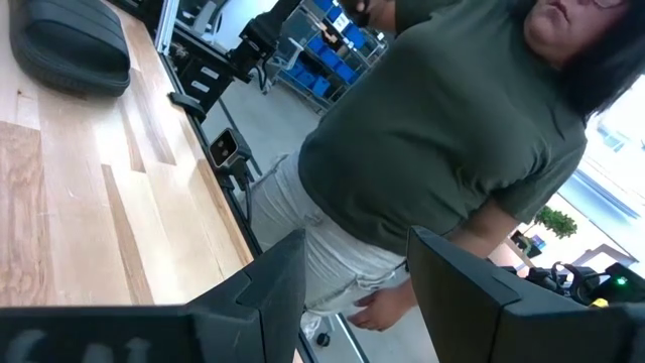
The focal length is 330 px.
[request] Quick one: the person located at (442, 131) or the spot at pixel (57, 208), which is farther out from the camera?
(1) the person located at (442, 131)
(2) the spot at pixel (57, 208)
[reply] (1)
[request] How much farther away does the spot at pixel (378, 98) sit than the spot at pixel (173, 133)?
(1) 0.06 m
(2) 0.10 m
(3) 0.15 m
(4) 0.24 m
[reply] (2)
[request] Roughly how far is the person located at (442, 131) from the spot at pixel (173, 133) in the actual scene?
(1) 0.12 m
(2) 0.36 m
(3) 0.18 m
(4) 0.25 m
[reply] (2)
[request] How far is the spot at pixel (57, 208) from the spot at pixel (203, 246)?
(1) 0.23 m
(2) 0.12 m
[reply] (2)
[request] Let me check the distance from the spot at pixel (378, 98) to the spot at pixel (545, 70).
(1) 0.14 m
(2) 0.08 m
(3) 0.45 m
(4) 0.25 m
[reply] (4)
